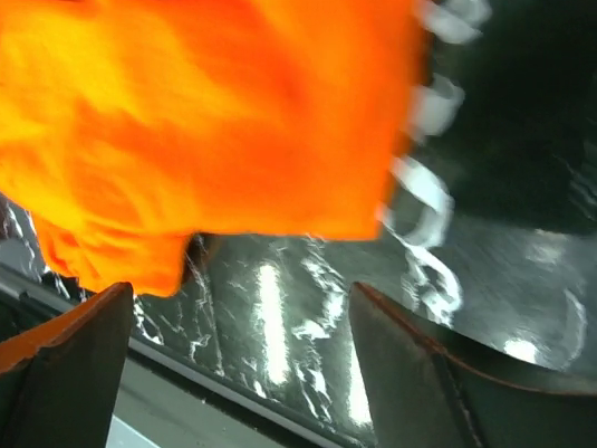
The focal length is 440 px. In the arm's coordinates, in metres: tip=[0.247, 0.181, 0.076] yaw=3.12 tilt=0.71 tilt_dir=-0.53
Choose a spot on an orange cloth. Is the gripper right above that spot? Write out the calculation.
Orange cloth: pixel (166, 101)
Where the gripper would land: (307, 234)
Gap right in the image ≈ -0.052 m
Gap up in the image ≈ 0.052 m
Image right, in the arm's axes = (cos(yaw), sin(yaw)) = (cos(3.12), sin(3.12)) = (-1.000, 0.022)
Image up, in the arm's axes = (-sin(yaw), cos(yaw)) = (-0.022, -1.000)
Move = gap right × image right + gap up × image up = -0.052 × (-1.000, 0.022) + 0.052 × (-0.022, -1.000) = (0.051, -0.053) m
New position = tip + move = (0.247, 0.181) + (0.051, -0.053) = (0.298, 0.128) m
Distance to move = √(0.051² + (-0.053)²) = 0.074 m
Lined up (within 0.02 m)? 0.074 ≥ 0.02, so no
